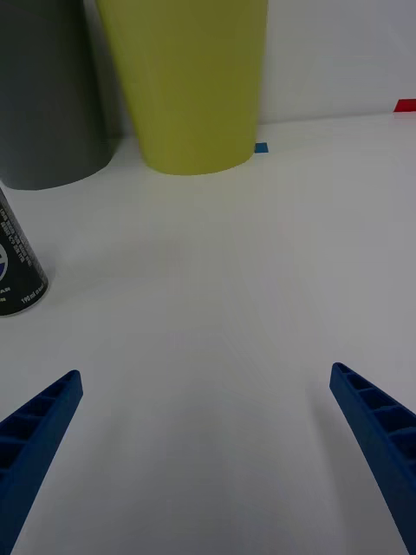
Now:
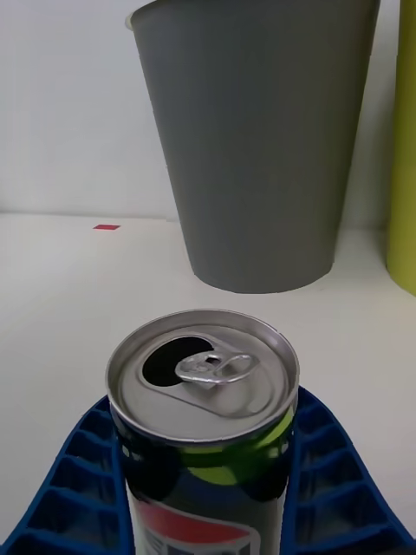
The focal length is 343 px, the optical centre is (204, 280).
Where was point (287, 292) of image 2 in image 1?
[73, 183]
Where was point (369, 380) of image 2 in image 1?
[110, 215]
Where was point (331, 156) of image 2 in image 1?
[69, 77]
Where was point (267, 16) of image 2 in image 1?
out of view
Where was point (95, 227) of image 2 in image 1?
out of view
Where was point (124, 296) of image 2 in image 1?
out of view
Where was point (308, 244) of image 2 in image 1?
[77, 145]
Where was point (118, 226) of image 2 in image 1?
out of view
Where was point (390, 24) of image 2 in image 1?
out of view
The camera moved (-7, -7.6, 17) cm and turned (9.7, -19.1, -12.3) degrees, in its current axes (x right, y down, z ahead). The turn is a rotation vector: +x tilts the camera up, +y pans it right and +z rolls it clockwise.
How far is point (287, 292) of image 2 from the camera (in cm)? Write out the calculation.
In image 1: (73, 183)
Lens distortion: small
Corrected for the turn = (73, 183) rotated by (-9.7, 19.1, 12.3) degrees = (210, 236)
Shift in x = 210 - 287 = -77 px
Pixels from centre = 210 - 204 = 6 px
Depth = (focal length * move right - pixels from centre * move ahead) / shift = (343 * (-7) - 6 * 17) / (-77) = (-2401 - 102) / (-77) = -2503 / (-77) = 32.5 cm
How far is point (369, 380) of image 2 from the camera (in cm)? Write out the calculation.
In image 1: (110, 215)
Lens distortion: small
Corrected for the turn = (110, 215) rotated by (-9.7, 19.1, 12.3) degrees = (236, 269)
Shift in x = 236 - 369 = -133 px
Pixels from centre = 236 - 204 = 32 px
Depth = (focal length * move right - pixels from centre * move ahead) / shift = (343 * (-7) - 32 * 17) / (-133) = (-2401 - 544) / (-133) = -2945 / (-133) = 22.1 cm
